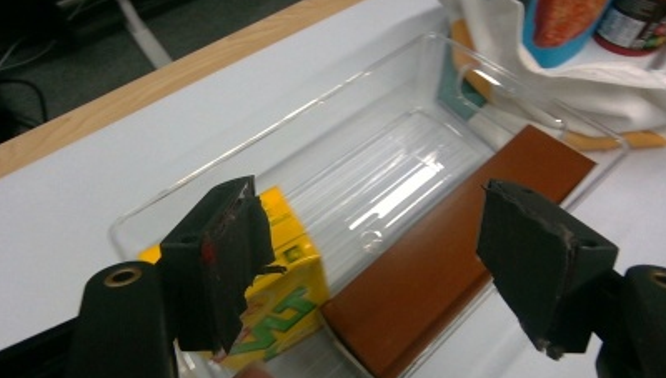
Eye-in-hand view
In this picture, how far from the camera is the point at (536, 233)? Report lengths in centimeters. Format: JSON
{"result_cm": 7}

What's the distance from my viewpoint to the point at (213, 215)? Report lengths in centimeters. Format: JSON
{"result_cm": 8}

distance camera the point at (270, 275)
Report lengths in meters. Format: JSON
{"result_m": 0.14}

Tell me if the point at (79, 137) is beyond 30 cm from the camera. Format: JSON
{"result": true}

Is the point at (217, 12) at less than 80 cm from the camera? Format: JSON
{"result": false}

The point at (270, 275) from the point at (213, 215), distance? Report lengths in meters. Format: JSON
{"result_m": 0.06}

